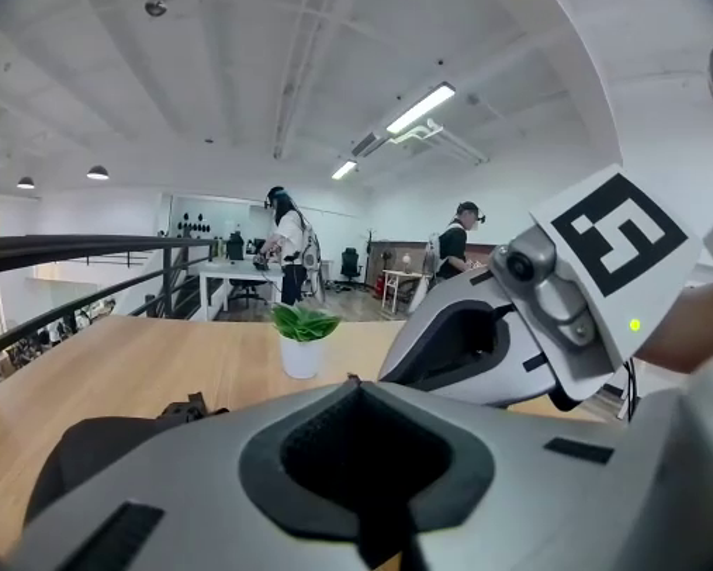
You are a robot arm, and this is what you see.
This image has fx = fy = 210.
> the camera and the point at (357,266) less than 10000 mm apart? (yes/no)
yes
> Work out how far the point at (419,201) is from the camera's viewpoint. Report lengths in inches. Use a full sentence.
The distance between the lens and the point at (419,201) is 164.0 in.
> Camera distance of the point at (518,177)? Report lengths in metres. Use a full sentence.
The z-distance from the camera to the point at (518,177) is 2.377 m.
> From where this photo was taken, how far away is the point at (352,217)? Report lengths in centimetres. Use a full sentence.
The z-distance from the camera to the point at (352,217) is 584.8 cm.
